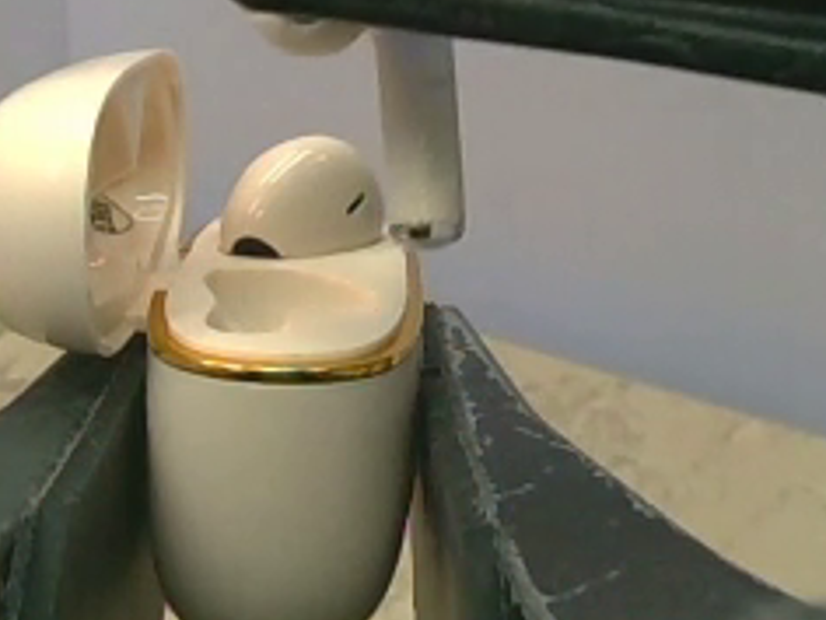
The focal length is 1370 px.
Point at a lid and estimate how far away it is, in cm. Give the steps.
Position in the image: (71, 173)
Edge pixels: (70, 68), (70, 348)
Size in pixels = 348 - 68 = 280 px
Real size ~ 2.3 cm
Depth = focal length * real size / size in pixels = 1370 * 2.3 / 280 = 11.3 cm
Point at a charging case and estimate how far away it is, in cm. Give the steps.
Position in the image: (281, 359)
Edge pixels: (67, 68), (387, 582)
Size in pixels = sqrt((387 - 67)**2 + (582 - 68)**2) = 605 px
Real size ~ 5.1 cm
Depth = focal length * real size / size in pixels = 1370 * 5.1 / 605 = 11.5 cm
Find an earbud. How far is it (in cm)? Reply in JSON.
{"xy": [302, 201], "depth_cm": 13.2}
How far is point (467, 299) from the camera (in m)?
0.83
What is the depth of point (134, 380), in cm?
11.6
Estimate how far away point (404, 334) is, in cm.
11.5
